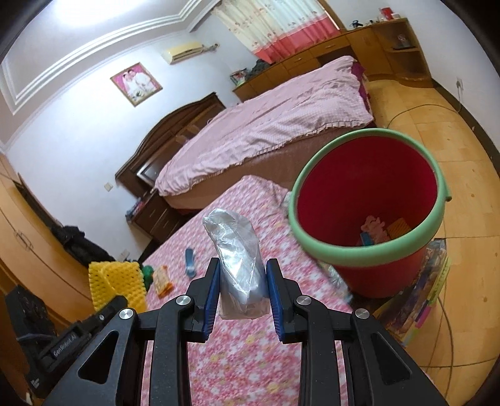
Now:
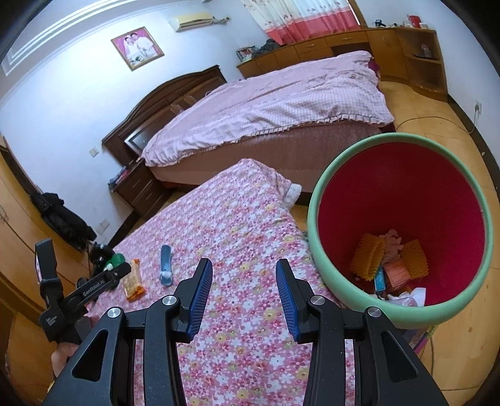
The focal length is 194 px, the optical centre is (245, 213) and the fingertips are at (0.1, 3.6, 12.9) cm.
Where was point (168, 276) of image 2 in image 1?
[192, 269]
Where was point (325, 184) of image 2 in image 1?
[301, 183]
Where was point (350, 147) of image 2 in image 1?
[320, 150]
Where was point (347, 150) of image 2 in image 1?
[317, 153]
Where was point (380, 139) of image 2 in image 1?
[345, 138]
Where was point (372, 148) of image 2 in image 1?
[339, 147]
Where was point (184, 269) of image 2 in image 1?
[204, 262]
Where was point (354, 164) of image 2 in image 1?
[325, 164]
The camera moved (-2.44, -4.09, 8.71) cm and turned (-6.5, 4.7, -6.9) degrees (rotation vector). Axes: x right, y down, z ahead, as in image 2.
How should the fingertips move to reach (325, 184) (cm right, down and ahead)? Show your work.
Same point in image 1: (301, 183)
Lens distortion: too large to triangulate
Estimated depth ≈ 22.7 cm
Right of the camera ≈ 10.0 cm
Down from the camera ≈ -3.7 cm
From the fingertips = (right, down, depth) − fingertips = (10.0, -3.7, 22.7) − (0.1, 3.6, 12.9) = (9.9, -7.3, 9.8) cm
If I closed now, would that point be between the fingertips? no
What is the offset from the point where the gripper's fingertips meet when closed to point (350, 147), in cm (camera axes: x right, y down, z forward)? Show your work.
Same point in image 1: (320, 150)
Lens distortion: too large to triangulate
Estimated depth ≈ 22.9 cm
Right of the camera ≈ 14.6 cm
Down from the camera ≈ -9.1 cm
From the fingertips = (right, down, depth) − fingertips = (14.6, -9.1, 22.9) − (0.1, 3.6, 12.9) = (14.5, -12.7, 10.0) cm
If I closed now, would that point be between the fingertips? no
